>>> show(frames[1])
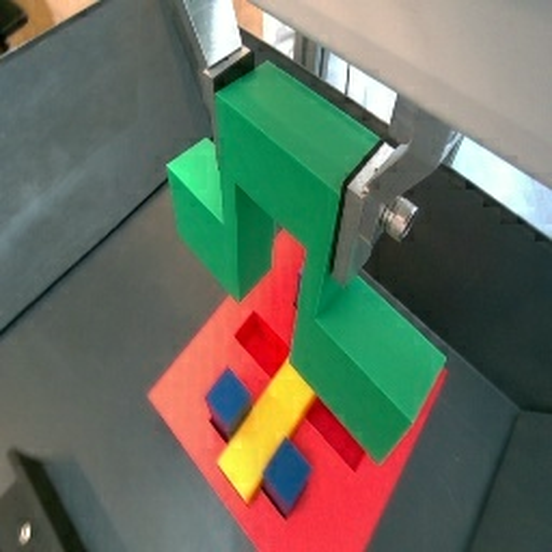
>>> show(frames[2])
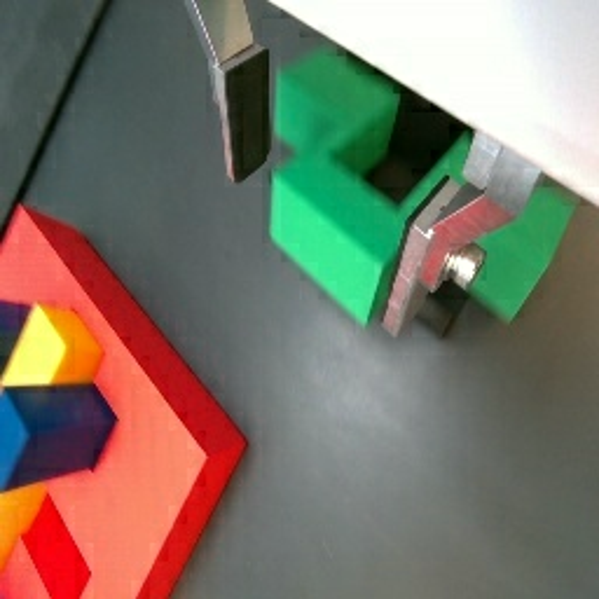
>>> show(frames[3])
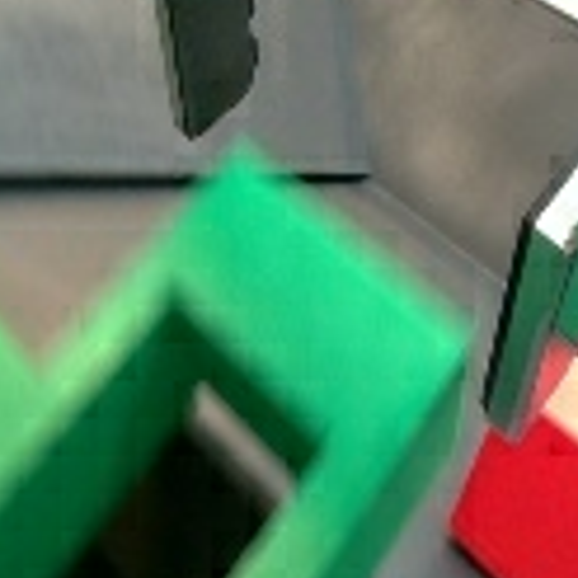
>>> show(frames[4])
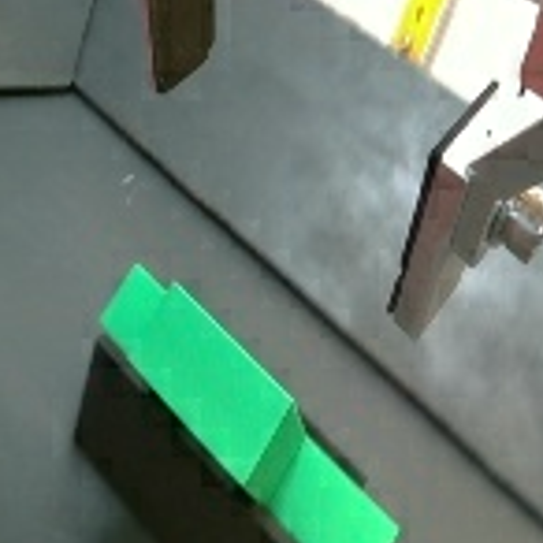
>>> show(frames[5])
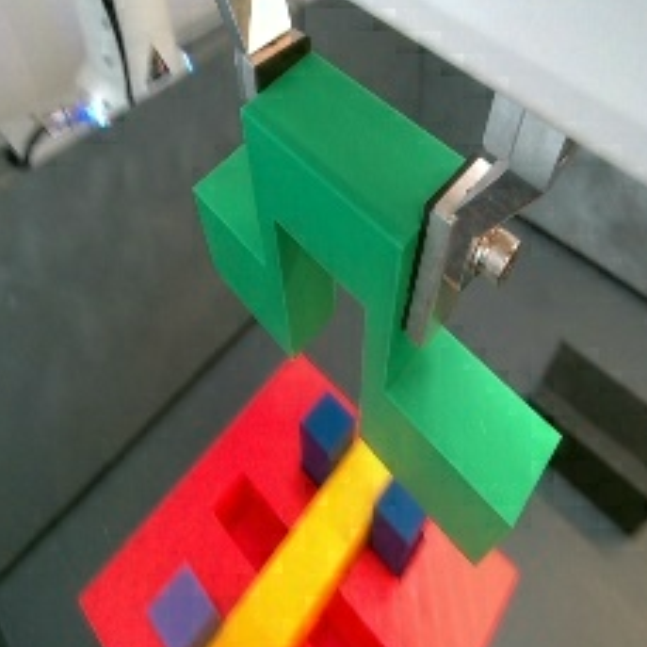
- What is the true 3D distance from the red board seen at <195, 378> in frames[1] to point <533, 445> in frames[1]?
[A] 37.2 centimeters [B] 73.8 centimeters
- [A] 37.2 centimeters
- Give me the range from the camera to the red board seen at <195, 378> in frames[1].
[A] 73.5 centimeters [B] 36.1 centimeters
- [B] 36.1 centimeters
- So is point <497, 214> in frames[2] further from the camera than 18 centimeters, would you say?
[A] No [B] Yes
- [A] No
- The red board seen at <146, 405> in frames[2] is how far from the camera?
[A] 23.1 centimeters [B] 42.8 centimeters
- [A] 23.1 centimeters
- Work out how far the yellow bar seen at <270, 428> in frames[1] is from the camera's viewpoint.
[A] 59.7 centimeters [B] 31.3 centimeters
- [B] 31.3 centimeters
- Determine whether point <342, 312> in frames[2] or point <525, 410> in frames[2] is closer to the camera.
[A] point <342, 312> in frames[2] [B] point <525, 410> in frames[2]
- [B] point <525, 410> in frames[2]
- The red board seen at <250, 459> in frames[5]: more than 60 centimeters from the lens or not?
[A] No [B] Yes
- [A] No
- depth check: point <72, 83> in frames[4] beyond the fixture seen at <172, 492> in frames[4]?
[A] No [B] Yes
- [B] Yes
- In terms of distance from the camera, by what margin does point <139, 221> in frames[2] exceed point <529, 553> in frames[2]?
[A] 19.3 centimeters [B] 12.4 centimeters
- [B] 12.4 centimeters
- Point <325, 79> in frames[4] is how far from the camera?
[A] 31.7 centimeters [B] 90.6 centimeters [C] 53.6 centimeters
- [C] 53.6 centimeters
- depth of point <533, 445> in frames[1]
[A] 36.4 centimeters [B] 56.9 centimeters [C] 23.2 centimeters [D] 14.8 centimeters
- [A] 36.4 centimeters
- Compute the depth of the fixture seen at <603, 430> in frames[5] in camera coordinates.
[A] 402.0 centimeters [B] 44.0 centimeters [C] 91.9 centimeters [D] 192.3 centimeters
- [B] 44.0 centimeters
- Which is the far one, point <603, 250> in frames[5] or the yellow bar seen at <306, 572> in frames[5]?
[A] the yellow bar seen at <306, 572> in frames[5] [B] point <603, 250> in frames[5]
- [B] point <603, 250> in frames[5]
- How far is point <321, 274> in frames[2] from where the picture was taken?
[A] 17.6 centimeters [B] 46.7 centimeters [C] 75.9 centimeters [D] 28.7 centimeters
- [A] 17.6 centimeters
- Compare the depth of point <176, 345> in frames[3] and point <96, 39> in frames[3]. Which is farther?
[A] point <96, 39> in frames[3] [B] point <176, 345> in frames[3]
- [A] point <96, 39> in frames[3]
